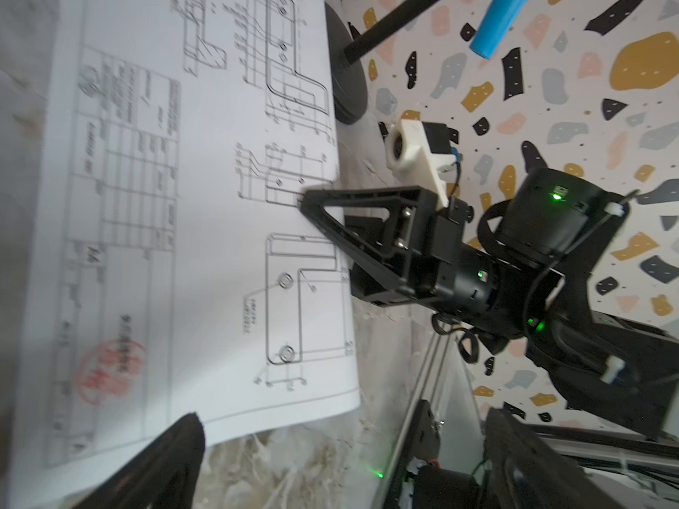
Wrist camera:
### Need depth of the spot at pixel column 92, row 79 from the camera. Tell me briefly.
0.133 m.

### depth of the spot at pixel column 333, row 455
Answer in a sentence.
The camera is 0.210 m from the spot at pixel column 333, row 455.

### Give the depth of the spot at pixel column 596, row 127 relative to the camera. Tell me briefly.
Around 0.361 m.

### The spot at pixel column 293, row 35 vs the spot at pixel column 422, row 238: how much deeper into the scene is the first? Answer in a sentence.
The spot at pixel column 293, row 35 sits 0.033 m further back.

